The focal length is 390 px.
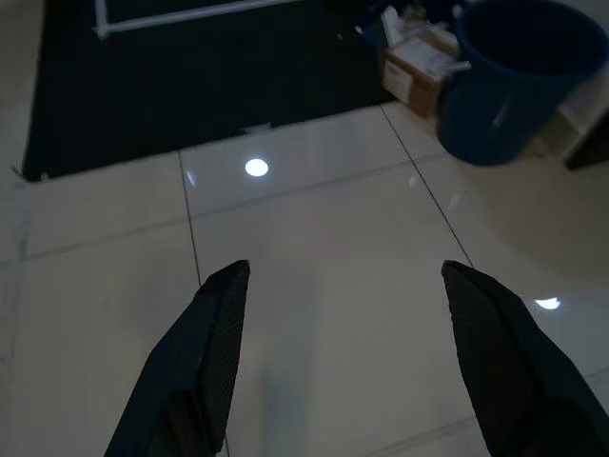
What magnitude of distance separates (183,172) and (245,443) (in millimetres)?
620

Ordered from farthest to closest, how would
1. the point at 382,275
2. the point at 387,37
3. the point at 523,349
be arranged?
the point at 387,37
the point at 382,275
the point at 523,349

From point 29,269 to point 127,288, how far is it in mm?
233

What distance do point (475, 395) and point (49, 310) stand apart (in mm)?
915

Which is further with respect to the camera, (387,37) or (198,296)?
(387,37)

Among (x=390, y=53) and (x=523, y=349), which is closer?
(x=523, y=349)

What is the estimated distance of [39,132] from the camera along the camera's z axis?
104.9cm

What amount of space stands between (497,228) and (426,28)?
58.1 cm

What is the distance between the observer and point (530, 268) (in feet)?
2.676

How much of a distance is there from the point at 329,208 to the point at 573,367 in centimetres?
83.3

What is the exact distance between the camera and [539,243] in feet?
2.767

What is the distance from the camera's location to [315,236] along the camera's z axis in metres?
0.864

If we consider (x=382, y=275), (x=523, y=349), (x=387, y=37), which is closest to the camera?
(x=523, y=349)

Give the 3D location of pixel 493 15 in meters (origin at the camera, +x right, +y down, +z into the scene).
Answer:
(0.421, -0.474, 0.869)

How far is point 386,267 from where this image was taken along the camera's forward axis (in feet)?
2.700

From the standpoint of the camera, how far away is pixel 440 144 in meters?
1.000

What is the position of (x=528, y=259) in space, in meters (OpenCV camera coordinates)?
(0.474, 0.069, 0.825)

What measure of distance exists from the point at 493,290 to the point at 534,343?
0.63 inches

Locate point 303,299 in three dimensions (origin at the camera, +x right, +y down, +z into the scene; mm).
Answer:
(-5, 147, 791)

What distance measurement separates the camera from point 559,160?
95.0 cm

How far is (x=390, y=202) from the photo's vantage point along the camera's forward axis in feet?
2.973

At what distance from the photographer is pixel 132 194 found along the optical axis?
932 mm

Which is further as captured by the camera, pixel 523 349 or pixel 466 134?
pixel 466 134
